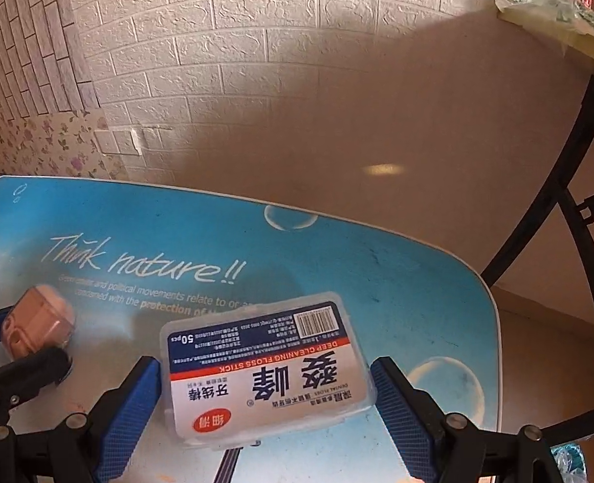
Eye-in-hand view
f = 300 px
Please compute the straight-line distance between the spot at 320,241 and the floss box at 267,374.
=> Close to 9.6 cm.
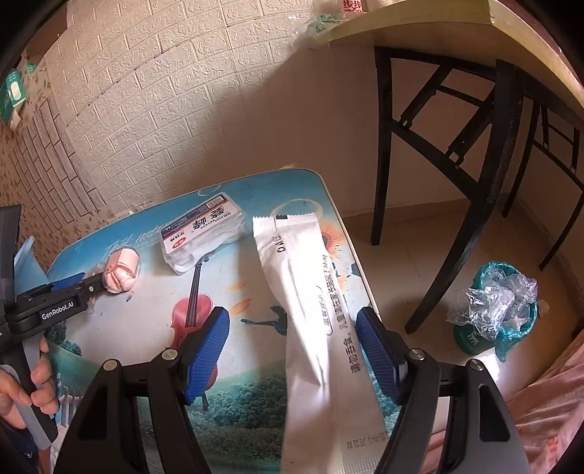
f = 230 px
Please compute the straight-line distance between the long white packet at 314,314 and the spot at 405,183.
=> Close to 85.5 cm.
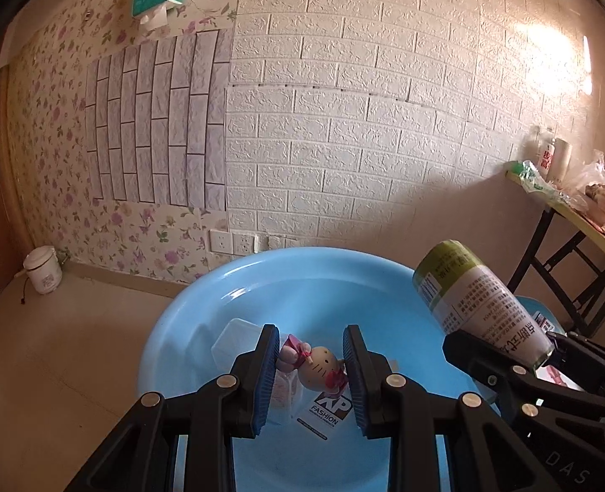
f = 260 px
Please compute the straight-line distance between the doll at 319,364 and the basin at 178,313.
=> Close to 11.6 cm.
